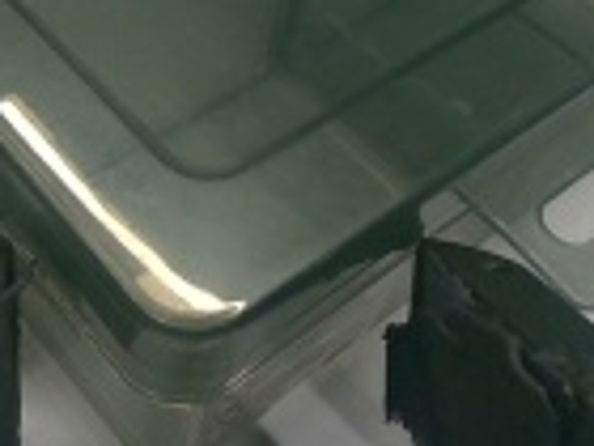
Q: Camera-wise, the spot at <545, 392> or the spot at <19, 36>, which is closer?
A. the spot at <545, 392> B. the spot at <19, 36>
A: A
Q: distance the spot at <222, 312> and the spot at <545, 392>
A. 3 mm B. 6 mm C. 28 mm D. 13 mm
A: C
Q: How far back from the lens is the spot at <396, 180>?
A. 191 mm B. 375 mm C. 97 mm
A: C
Q: Please tell me the depth of the spot at <184, 422> as seen from the camera.
A. 49 mm B. 212 mm C. 102 mm D. 23 mm
A: C
Q: distance from the spot at <19, 36> to the spot at <108, 371>?
A. 66 mm B. 36 mm
A: B
Q: How far back from the lens is the spot at <125, 282>?
A. 52 mm B. 86 mm
A: B
Q: The spot at <108, 371>: less than 180 mm from camera?
A. No B. Yes
A: B
